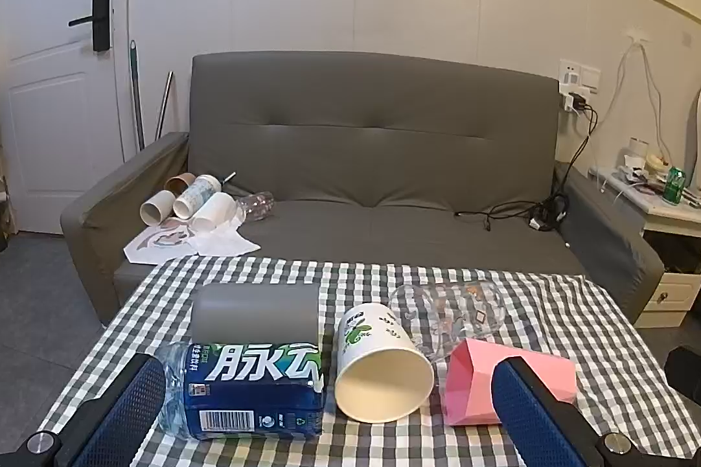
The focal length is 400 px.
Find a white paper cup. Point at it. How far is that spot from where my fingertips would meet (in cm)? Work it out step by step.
Where the fingertips would meet: pixel (327, 349), depth ≈ 13.1 cm
White paper cup: pixel (383, 379), depth ≈ 28.0 cm
Forward = object depth - fingertip depth = 28.0 - 13.1 = 14.9 cm
Right of the fingertips ≈ 4.1 cm
Down from the fingertips ≈ 6.3 cm
Straight-line distance = √(forward² + right² + down²) = √(14.9² + 4.1² + 6.3²) = 16.7 cm
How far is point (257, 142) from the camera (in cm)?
115.3
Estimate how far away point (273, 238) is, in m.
0.96
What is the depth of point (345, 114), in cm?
111.2
